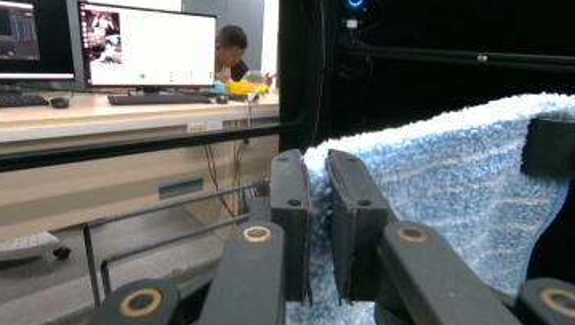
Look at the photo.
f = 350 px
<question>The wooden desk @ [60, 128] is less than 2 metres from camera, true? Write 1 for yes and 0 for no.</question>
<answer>1</answer>
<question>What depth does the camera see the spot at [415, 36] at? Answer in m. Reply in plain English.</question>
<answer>The image puts the spot at [415, 36] at a depth of 1.28 metres.</answer>
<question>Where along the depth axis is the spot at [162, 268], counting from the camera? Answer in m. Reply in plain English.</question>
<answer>In this image, the depth of the spot at [162, 268] is roughly 1.60 metres.</answer>
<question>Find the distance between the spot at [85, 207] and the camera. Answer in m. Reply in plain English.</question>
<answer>The spot at [85, 207] has a depth from the camera of 1.31 metres.</answer>
